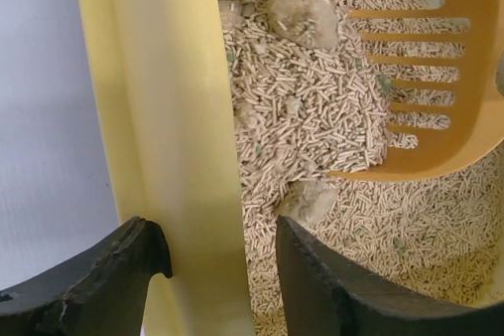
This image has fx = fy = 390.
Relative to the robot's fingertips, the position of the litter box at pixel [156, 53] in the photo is higher.
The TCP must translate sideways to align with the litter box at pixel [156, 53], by 17 millimeters to the left.
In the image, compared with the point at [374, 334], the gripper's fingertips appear higher.
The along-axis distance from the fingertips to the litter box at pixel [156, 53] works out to 19 millimeters.
